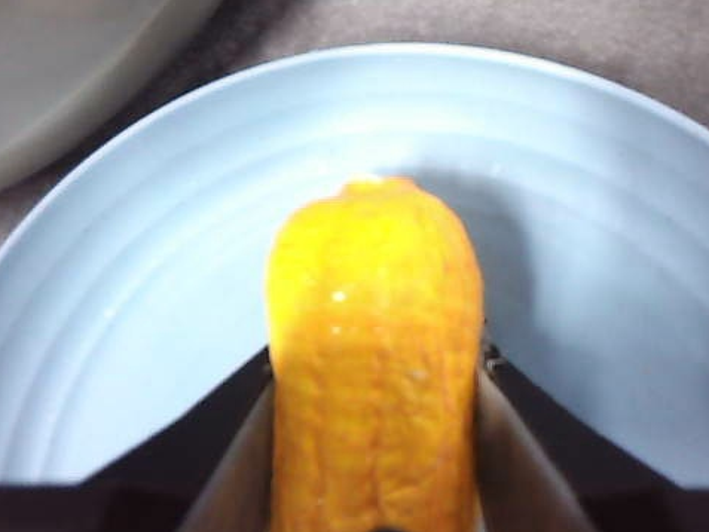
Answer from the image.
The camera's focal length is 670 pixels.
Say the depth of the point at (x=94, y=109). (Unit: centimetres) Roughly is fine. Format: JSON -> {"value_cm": 15}
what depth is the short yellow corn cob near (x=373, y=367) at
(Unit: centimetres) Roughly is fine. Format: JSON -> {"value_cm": 10}
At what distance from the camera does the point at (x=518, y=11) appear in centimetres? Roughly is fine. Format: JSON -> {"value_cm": 15}
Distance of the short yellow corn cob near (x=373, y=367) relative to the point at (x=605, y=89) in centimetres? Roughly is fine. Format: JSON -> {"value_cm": 7}
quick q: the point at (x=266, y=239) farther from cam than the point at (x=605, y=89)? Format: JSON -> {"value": true}
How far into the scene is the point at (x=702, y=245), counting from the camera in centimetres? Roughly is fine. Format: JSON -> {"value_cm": 12}
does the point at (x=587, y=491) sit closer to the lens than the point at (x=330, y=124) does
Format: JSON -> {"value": true}
